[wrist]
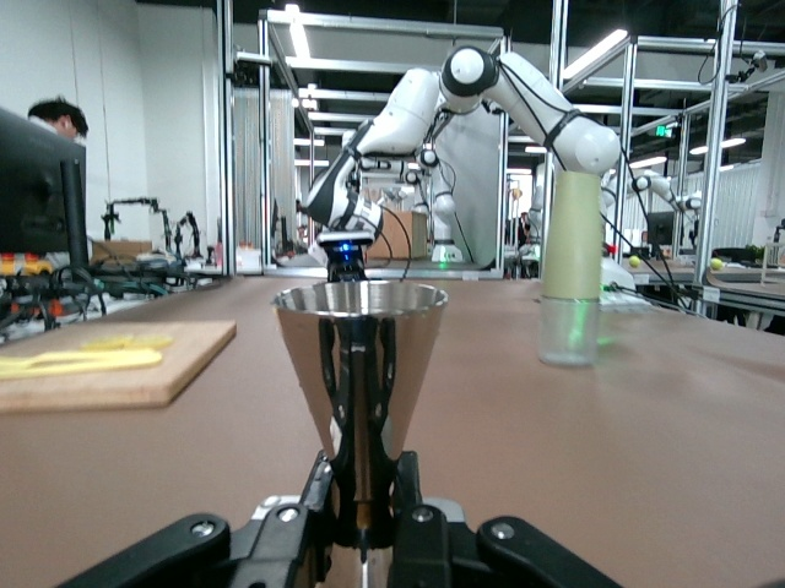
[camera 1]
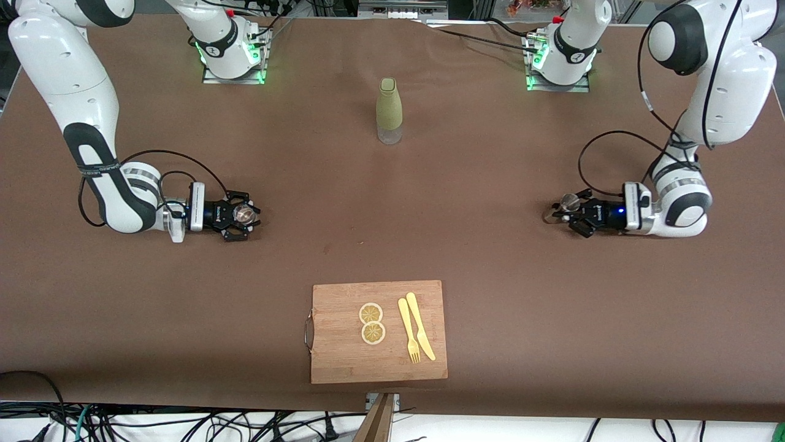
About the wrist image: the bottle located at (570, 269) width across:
0.063 m
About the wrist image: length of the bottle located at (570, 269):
0.229 m
